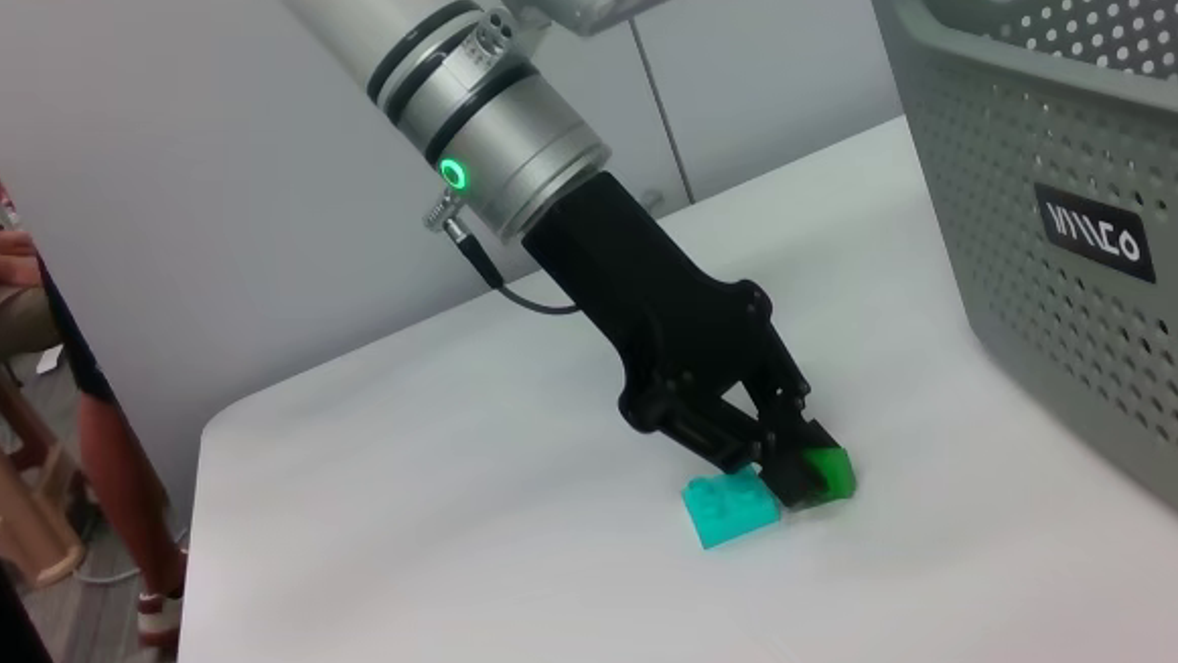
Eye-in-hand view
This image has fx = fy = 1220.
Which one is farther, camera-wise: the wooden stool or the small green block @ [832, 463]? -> The wooden stool.
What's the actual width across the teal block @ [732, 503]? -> 1.2 in.
